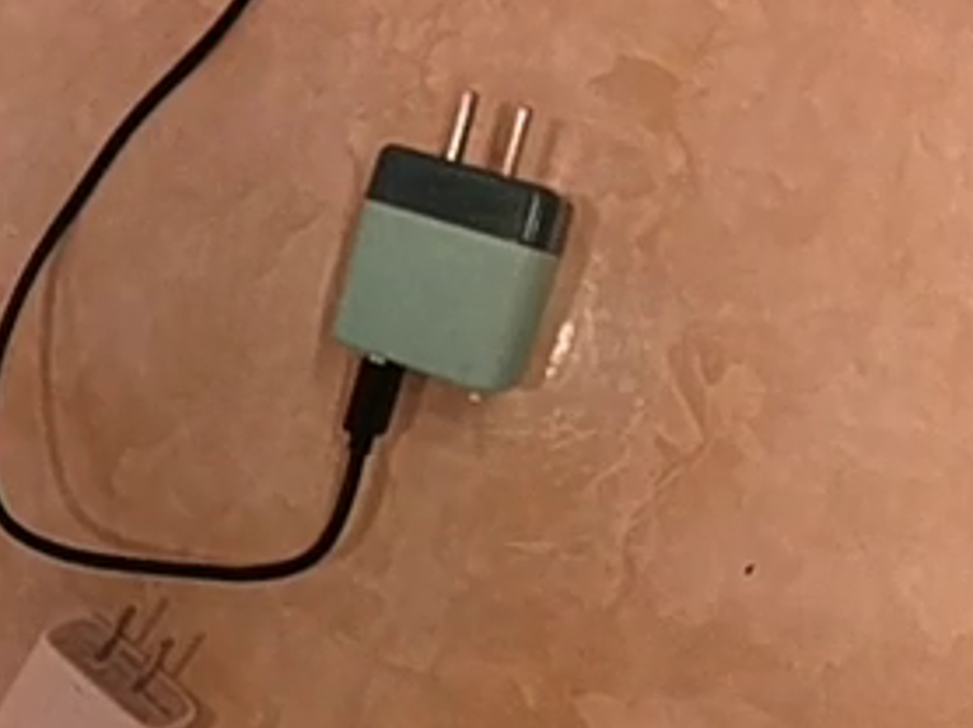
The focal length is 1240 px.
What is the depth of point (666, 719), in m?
0.274
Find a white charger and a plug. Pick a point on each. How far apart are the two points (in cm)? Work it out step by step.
White charger: pixel (92, 715), depth ~ 29.3 cm
Plug: pixel (460, 243), depth ~ 25.1 cm
Offset in the image plane ~ 13.8 cm
Depth offset = 29.3 - 25.1 = 4.2 cm
Straight-line distance = sqrt(offset in the image plane**2 + depth offset**2) = sqrt(13.8**2 + 4.2**2) = 14.4 cm
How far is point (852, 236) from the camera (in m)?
0.251
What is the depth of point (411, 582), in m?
0.291
